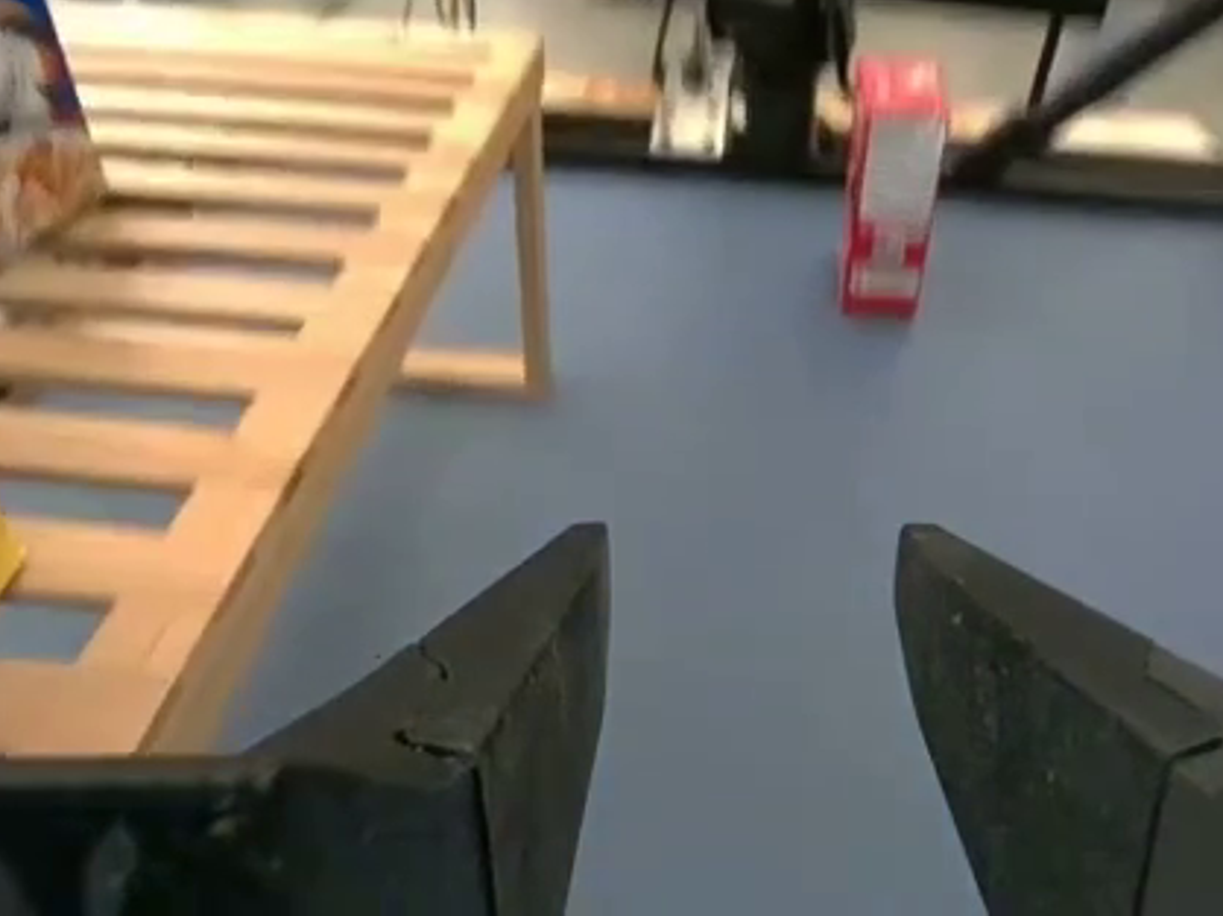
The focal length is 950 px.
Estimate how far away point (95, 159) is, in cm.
24.4
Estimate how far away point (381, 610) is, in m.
0.356
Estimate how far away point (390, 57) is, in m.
0.345
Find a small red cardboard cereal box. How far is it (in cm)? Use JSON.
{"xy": [899, 136], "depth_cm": 46.5}
